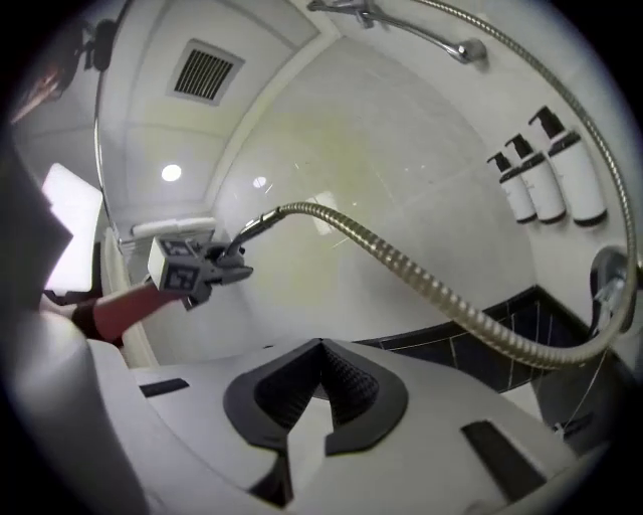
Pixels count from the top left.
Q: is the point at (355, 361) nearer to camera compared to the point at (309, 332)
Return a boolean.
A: true
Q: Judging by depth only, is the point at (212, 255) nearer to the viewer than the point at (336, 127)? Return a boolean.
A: true
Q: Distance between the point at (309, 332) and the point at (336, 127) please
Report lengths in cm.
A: That's roughly 90.6 cm.
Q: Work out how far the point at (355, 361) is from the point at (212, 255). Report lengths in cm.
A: Looks like 36.4 cm.
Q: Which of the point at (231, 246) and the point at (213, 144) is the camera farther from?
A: the point at (213, 144)
